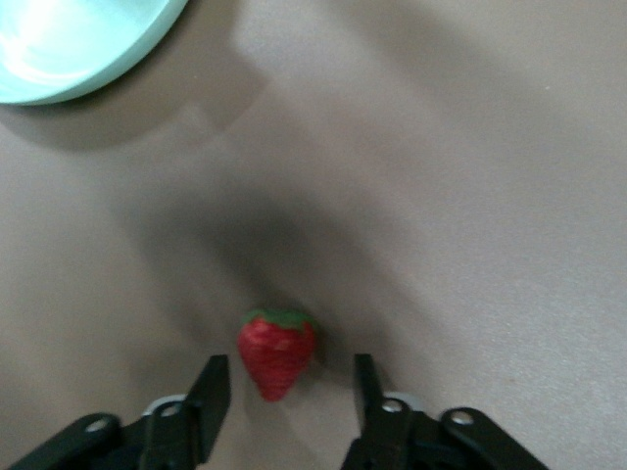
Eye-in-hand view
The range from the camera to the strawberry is 15 cm.
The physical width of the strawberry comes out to 3 cm.
